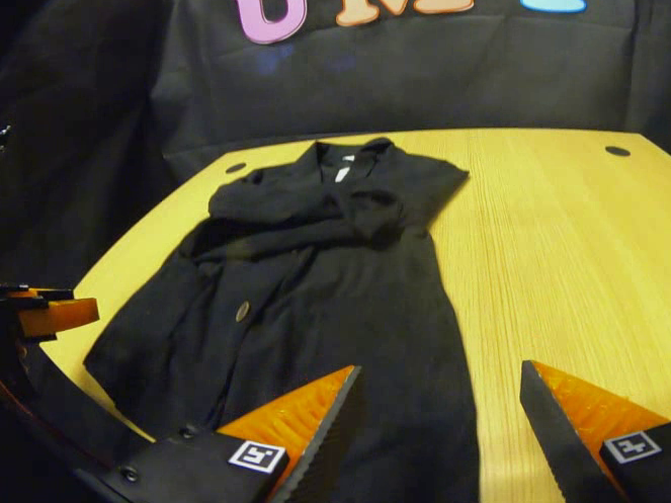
1. Does the camera see the point at (627, 182) from a shorter distance than the point at (649, 231)?
no
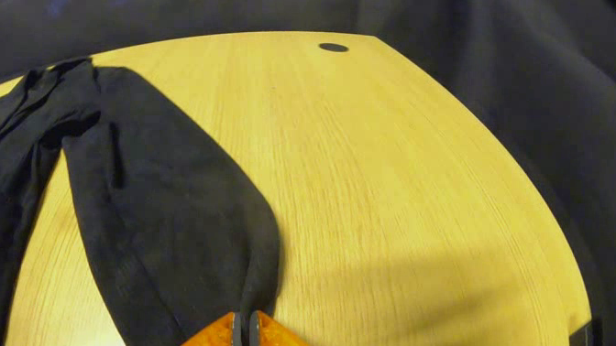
2. Does the camera see the point at (246, 151) from a shorter distance than the point at (172, 51)?
yes
